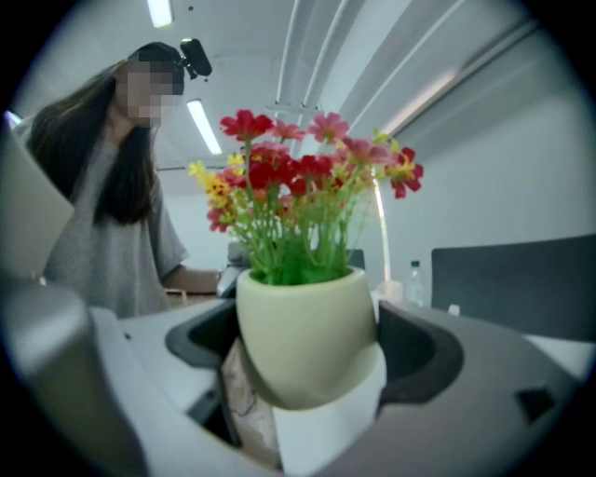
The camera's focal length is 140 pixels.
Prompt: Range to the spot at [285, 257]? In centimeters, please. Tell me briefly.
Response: Roughly 9.9 centimetres from the viewpoint.

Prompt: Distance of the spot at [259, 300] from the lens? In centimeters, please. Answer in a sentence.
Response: It's 7.3 centimetres away.

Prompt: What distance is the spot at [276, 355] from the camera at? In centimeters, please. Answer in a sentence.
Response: That's 6.7 centimetres.

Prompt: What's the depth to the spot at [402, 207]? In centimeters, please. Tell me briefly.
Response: 78.4 centimetres, roughly.

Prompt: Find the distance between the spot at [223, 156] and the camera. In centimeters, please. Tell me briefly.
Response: Close to 283.2 centimetres.

